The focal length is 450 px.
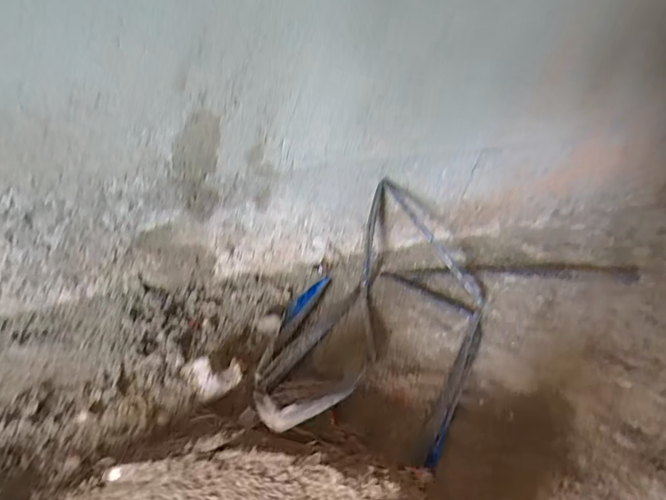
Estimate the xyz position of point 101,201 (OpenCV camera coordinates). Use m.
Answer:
(-0.322, -0.067, 0.620)

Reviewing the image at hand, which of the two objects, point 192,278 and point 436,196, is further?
point 436,196

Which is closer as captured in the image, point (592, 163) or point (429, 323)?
point (429, 323)

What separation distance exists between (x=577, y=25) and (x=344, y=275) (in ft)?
1.756

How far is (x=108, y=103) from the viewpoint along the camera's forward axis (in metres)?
0.542

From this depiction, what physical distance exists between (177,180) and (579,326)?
0.654m

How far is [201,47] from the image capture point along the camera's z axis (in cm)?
54.8

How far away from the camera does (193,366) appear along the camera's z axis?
560 mm

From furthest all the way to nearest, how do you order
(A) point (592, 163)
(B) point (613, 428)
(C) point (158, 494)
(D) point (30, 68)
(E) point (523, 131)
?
(A) point (592, 163), (E) point (523, 131), (B) point (613, 428), (D) point (30, 68), (C) point (158, 494)

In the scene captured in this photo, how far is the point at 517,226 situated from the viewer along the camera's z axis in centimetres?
95.6

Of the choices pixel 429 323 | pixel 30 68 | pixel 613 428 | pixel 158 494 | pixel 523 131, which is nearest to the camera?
pixel 158 494

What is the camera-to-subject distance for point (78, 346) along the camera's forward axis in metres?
0.620

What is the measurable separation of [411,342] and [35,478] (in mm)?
477

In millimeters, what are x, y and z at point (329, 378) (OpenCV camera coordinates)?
(-5, 162, 563)

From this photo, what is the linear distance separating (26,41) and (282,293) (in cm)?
45.8

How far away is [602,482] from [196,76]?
2.178 feet

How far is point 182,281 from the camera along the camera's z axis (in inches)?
28.71

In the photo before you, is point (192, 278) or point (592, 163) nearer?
point (192, 278)

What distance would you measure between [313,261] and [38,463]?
47.3 cm

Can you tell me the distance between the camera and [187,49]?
544mm

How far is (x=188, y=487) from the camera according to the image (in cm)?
40.1

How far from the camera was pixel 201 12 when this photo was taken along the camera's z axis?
1.728 ft

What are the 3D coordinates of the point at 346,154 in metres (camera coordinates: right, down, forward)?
(0.022, -0.152, 0.708)
